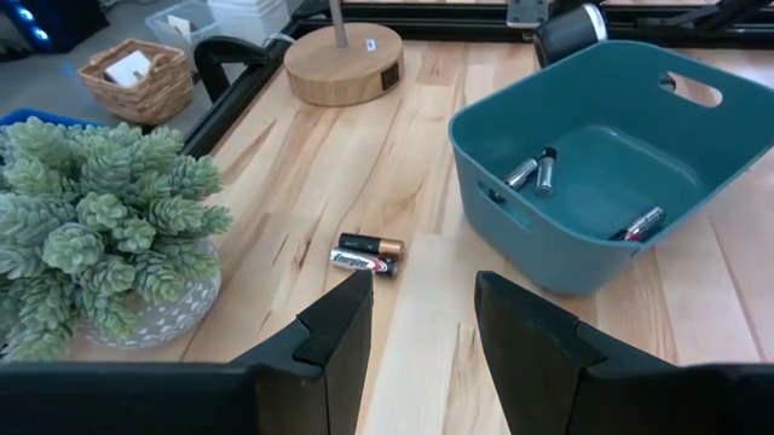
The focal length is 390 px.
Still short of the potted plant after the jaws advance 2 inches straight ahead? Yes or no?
Yes
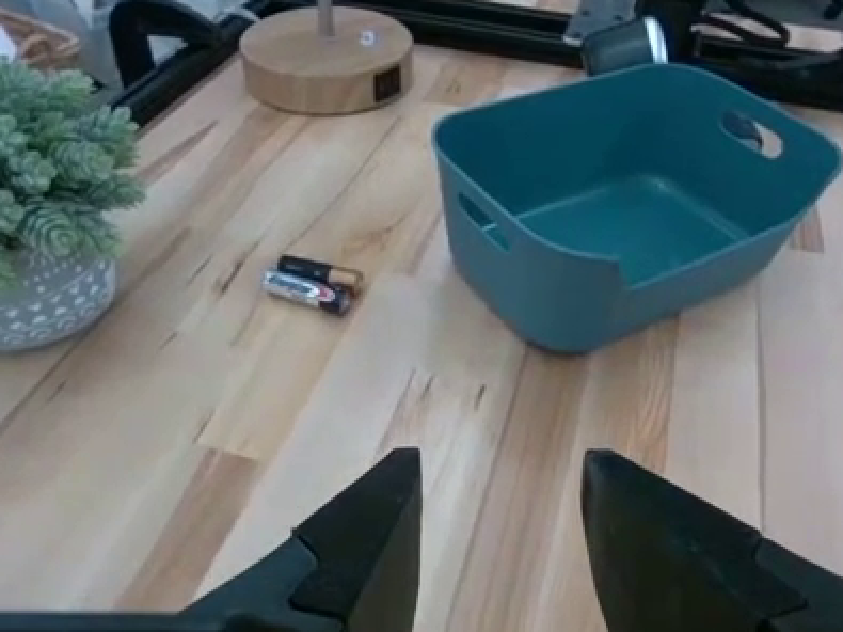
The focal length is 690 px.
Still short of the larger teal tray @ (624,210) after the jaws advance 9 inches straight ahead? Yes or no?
Yes
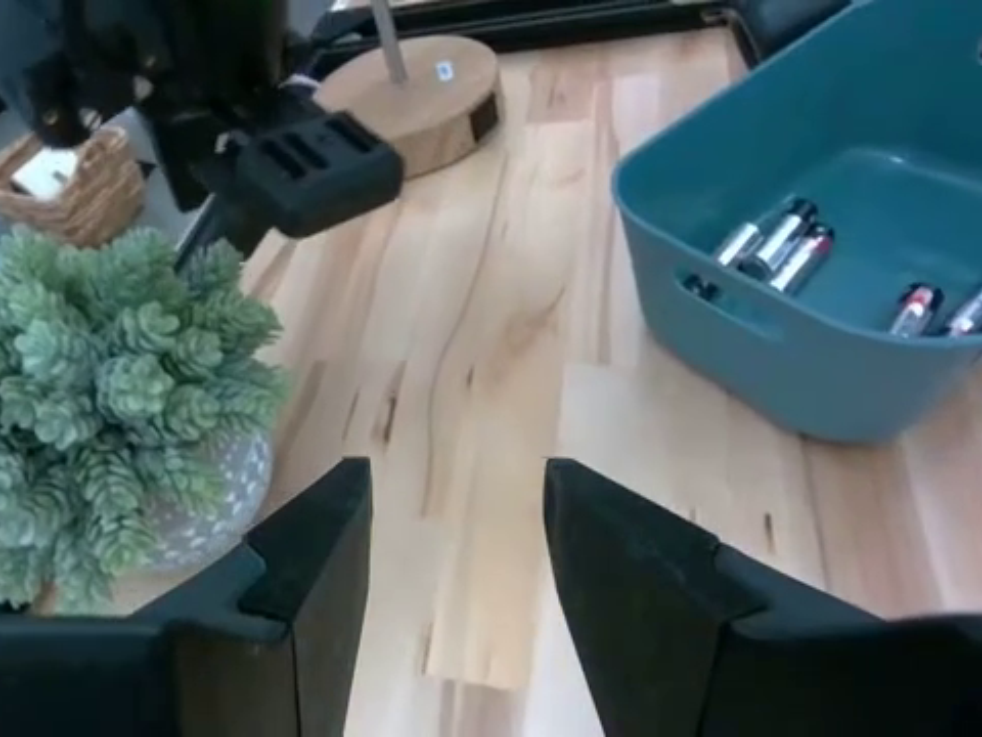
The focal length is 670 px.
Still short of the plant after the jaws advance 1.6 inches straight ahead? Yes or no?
Yes
